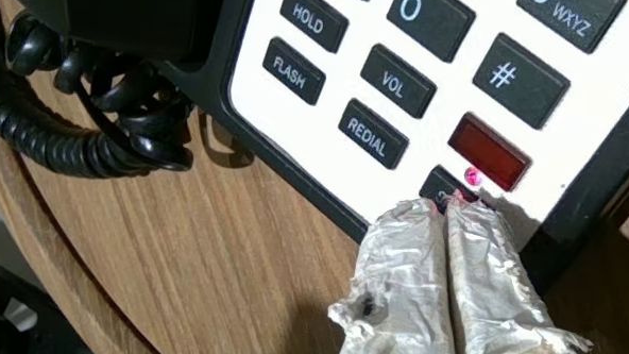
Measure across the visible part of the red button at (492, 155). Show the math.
True span ~ 1.5 cm
Edge pixels: (456, 127), (519, 177)
Span in pixels = sqrt((519 - 456)**2 + (177 - 127)**2) = 80 px
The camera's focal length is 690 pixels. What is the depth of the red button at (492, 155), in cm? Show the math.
Distance = focal length * true span / span in pixels = 690 * 1.5 / 80 = 12.9 cm
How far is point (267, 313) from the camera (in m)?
0.216
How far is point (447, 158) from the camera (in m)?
0.133
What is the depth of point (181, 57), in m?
0.159
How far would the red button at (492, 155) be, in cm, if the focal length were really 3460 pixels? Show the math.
Distance = focal length * true span / span in pixels = 3460 * 1.5 / 80 = 64.9 cm
